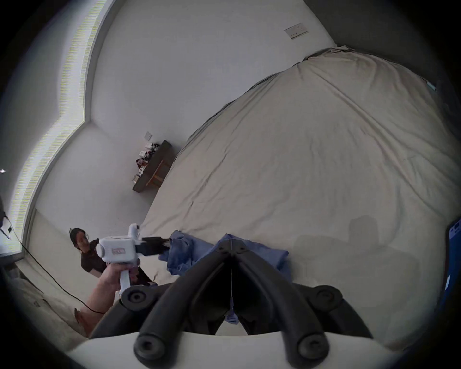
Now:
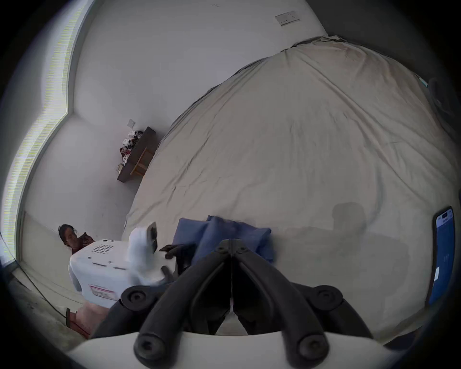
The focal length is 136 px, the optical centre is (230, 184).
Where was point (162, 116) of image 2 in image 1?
[178, 130]
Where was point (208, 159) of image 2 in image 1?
[226, 175]
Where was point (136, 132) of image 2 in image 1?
[153, 144]
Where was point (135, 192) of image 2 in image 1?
[150, 203]
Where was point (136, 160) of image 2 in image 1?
[152, 172]
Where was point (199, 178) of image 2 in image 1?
[217, 194]
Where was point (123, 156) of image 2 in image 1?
[139, 167]
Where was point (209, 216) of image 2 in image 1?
[226, 234]
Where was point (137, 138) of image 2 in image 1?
[154, 150]
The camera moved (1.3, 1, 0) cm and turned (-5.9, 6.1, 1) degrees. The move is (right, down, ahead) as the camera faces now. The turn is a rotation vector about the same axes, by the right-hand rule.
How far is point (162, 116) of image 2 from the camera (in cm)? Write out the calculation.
In image 1: (178, 130)
Lens distortion: too large to triangulate
Depth ≈ 145.3 cm
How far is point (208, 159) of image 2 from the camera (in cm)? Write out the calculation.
In image 1: (226, 175)
Lens distortion: small
Without the rotation = (226, 175) rotated by (5.9, -6.1, -1) degrees = (211, 161)
Parallax in x = 211 - 208 = 3 px, too small to triangulate
Depth ≈ 47.0 cm
